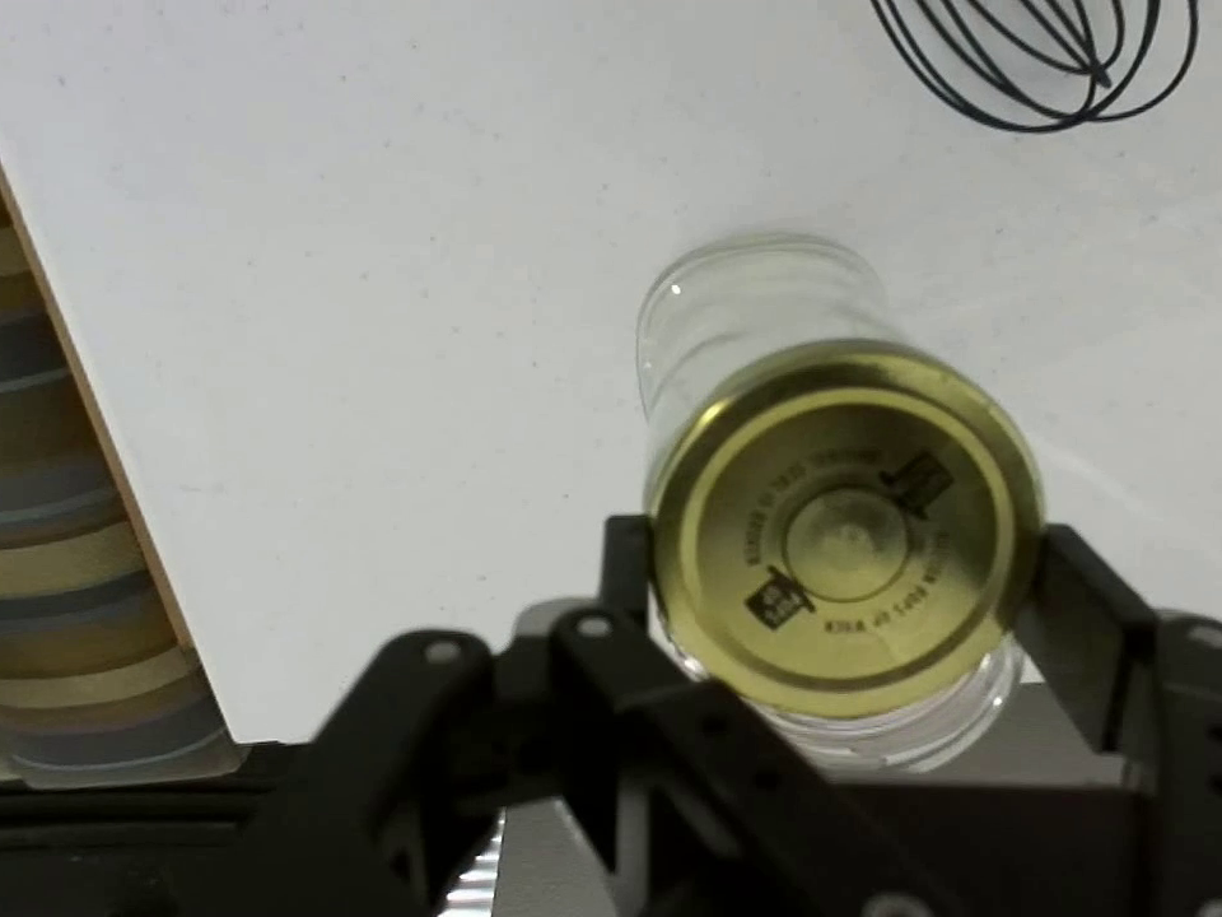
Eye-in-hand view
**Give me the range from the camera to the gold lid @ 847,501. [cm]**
Close to 15.2 cm.

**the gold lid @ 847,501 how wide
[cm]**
Roughly 6.3 cm.

